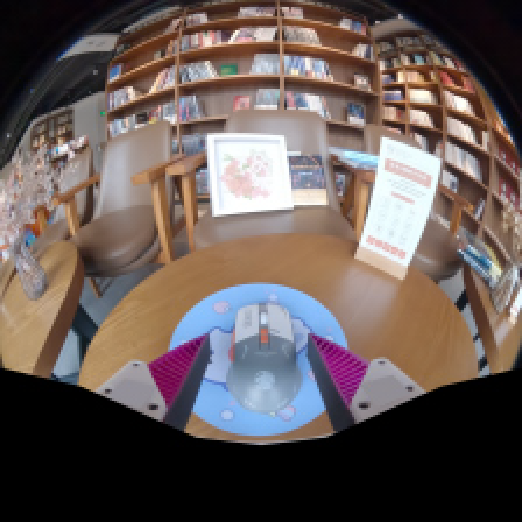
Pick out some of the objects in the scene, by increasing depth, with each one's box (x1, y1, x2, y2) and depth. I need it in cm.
1. gray computer mouse: [226, 303, 303, 412]; 15.0 cm
2. white sign stand: [354, 137, 440, 280]; 22.9 cm
3. blue round mouse pad: [170, 284, 347, 436]; 24.7 cm
4. brown leather armchair: [56, 121, 179, 277]; 61.4 cm
5. white picture frame: [207, 133, 294, 217]; 66.7 cm
6. book: [287, 154, 329, 205]; 73.3 cm
7. brown leather armchair: [168, 110, 354, 252]; 73.8 cm
8. book: [347, 103, 366, 126]; 131.6 cm
9. book: [233, 96, 249, 112]; 141.5 cm

